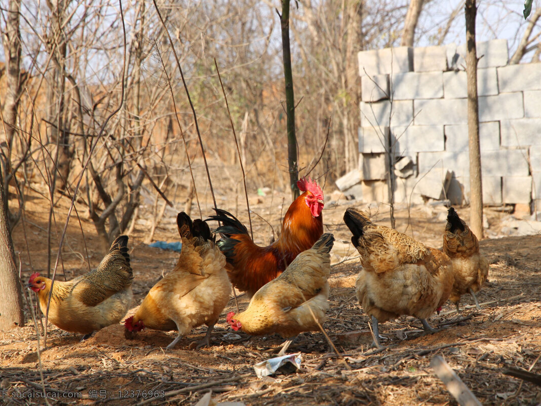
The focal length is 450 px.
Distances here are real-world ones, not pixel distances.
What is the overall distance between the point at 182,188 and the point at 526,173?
10.6 m

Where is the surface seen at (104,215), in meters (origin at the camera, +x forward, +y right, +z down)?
(6.72, -2.50, 0.19)

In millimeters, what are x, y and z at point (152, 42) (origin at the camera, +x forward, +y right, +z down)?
(4859, -1289, -1744)

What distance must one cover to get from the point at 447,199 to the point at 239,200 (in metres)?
6.57

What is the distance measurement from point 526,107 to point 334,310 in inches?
328

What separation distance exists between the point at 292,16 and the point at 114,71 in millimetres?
10219

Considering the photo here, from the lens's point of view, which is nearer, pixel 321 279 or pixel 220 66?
pixel 321 279

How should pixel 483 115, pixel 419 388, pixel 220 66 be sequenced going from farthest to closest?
pixel 220 66
pixel 483 115
pixel 419 388

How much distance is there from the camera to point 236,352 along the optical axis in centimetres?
392

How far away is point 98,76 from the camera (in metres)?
6.34

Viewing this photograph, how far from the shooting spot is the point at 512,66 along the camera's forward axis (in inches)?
415

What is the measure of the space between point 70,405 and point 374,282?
238 cm

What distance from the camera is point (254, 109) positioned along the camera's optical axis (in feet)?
52.1

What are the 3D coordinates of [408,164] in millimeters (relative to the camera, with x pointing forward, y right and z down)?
(11413, 3516, -988)

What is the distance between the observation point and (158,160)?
8027 mm

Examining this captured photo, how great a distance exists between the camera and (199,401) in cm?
255

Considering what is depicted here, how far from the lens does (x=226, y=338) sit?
4.41m

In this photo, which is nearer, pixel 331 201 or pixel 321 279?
pixel 321 279

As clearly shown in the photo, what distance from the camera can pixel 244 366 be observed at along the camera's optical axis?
3477 millimetres

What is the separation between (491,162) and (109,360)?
10.1m

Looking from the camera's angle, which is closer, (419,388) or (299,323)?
(419,388)

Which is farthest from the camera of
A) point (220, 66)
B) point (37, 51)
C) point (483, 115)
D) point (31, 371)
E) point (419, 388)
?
point (220, 66)

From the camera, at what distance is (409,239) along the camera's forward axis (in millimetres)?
3785
